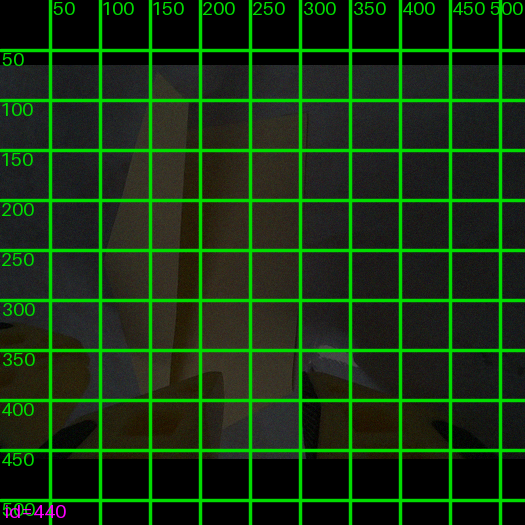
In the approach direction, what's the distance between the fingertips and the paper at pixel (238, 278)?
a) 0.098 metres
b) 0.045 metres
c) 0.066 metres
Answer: b
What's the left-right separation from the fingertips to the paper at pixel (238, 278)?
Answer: 0.010 metres to the left.
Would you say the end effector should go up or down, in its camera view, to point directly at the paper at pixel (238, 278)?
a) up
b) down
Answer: a
